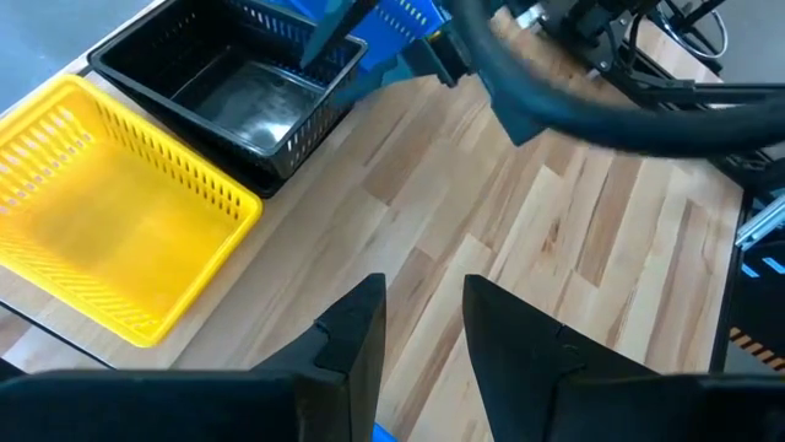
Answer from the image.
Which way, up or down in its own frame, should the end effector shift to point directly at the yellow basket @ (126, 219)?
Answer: down
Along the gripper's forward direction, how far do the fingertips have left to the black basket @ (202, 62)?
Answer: 34.0 centimeters
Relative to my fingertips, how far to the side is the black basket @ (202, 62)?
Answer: 20.9 centimeters left
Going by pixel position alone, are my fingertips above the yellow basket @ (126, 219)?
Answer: no
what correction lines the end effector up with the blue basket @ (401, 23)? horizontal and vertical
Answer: 0.5 centimeters left, 11.4 centimeters up
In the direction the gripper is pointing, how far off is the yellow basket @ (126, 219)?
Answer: 22.7 centimeters
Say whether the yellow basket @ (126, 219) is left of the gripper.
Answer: yes
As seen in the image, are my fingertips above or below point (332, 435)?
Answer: above
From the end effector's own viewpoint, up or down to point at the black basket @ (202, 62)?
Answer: up
